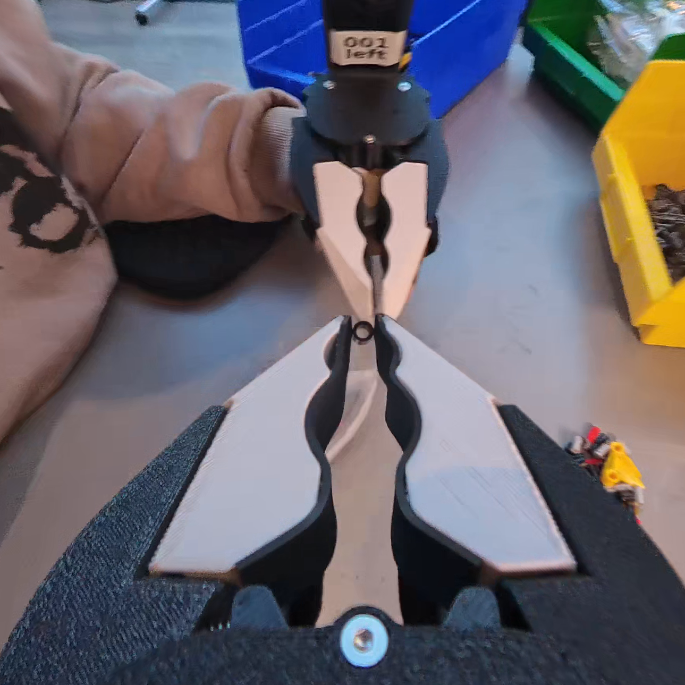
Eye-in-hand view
which is nearer, the surface at (94, 195) or the surface at (328, 102)
Answer in JSON.

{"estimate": "surface at (328, 102)"}

I need to know if the surface at (47, 187) is closer than 20 centimeters to the camera. Answer in JSON.

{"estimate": false}

How far are the surface at (83, 121) and the surface at (328, 102) from each other? Measure in cm. Answer in JSON.

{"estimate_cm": 21.3}

What distance is there between the surface at (368, 589) and the surface at (94, 195)? Measure in cm. Answer in JSON.

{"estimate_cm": 36.1}

Determine whether the surface at (244, 288) is located at a distance greater than 20 centimeters from the camera. Answer in JSON.

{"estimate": true}

If I'm looking through this camera, how far away is the surface at (221, 201)? Measure in cm. Answer in JSON.

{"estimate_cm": 35.6}

